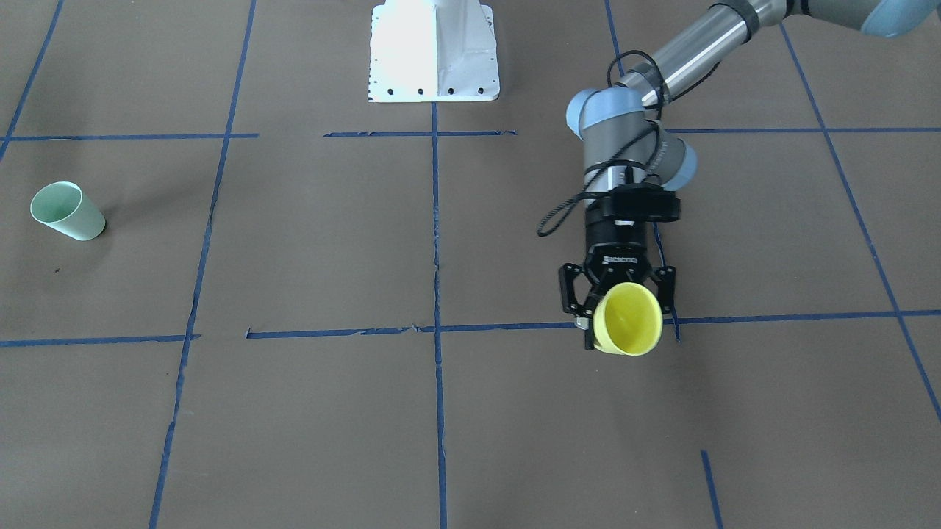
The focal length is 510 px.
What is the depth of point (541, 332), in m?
0.842
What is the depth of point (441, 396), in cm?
78.8
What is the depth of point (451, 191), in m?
0.940
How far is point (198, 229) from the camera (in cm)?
88.9
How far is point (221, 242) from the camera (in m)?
0.882
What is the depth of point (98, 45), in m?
1.058
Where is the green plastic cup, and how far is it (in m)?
(64, 206), 0.843 m
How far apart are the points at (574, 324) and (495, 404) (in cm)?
19.0
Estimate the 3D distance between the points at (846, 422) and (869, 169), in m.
0.527
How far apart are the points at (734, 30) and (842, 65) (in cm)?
56.9
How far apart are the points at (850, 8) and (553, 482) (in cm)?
79.8
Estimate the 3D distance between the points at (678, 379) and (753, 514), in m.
0.212
